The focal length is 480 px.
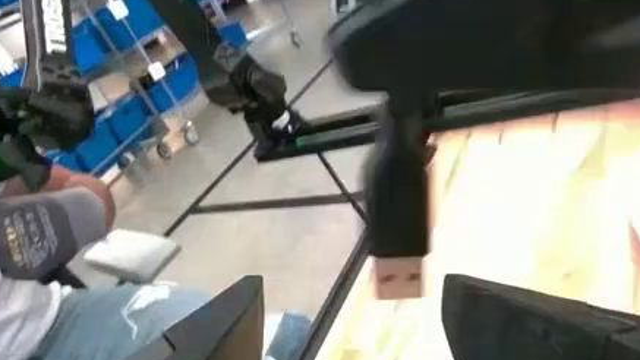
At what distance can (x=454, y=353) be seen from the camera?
0.318 ft

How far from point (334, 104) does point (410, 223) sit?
9.001 ft

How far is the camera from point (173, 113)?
3553 mm

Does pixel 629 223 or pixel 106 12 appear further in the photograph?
pixel 106 12

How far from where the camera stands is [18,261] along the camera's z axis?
0.467 meters

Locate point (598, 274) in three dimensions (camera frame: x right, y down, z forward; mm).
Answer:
(184, 63, 313)

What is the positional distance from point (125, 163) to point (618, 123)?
3510 mm

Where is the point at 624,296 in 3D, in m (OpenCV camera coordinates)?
(0.188, 0.072, 0.292)

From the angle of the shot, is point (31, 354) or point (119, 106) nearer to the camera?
point (31, 354)

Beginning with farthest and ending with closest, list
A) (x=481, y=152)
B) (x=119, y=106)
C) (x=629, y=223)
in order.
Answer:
1. (x=119, y=106)
2. (x=481, y=152)
3. (x=629, y=223)

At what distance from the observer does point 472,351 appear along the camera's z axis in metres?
0.089

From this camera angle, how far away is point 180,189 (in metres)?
2.941

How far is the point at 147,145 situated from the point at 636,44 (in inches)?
143.98

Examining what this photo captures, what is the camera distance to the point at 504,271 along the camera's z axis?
0.350 m

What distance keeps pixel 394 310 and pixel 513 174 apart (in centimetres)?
17.6

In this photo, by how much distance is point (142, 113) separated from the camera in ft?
11.223

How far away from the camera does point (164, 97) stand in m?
3.509

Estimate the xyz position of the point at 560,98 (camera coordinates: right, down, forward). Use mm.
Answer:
(241, -81, 487)

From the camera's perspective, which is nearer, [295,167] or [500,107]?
[500,107]

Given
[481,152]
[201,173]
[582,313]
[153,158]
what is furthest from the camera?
[153,158]

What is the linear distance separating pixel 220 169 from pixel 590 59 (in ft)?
9.595

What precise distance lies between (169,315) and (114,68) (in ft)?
10.197

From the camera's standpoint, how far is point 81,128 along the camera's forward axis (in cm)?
46.4
